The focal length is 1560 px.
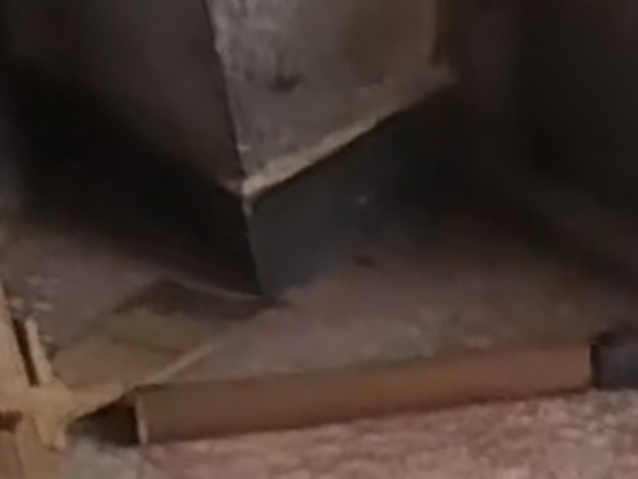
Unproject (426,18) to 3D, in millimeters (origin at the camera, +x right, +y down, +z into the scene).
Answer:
(82, -168, 1184)

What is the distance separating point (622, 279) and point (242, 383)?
0.299 metres

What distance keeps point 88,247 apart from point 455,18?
34.2 cm

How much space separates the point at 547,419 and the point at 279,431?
185 mm

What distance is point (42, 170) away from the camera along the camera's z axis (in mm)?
1295

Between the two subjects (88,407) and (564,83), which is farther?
(564,83)

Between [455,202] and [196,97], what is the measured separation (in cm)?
26.4

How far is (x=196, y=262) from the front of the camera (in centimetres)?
120.3

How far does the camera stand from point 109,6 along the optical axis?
122.5 cm

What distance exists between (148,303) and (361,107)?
0.222m

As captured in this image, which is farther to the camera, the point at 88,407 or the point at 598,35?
the point at 598,35

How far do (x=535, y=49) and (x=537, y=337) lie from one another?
9.66 inches

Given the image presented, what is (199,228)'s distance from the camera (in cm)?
119.5

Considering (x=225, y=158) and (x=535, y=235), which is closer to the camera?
(x=225, y=158)

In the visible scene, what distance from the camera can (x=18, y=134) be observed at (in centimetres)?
131.3

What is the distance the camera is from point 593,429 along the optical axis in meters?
1.024

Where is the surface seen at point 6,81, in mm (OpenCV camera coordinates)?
(-255, -129, 1306)

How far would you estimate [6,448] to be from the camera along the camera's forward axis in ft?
3.096

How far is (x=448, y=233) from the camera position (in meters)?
1.280

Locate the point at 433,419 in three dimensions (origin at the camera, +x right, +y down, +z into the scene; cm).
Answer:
(7.8, 12.3, 106.0)

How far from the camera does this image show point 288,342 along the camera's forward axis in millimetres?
1147
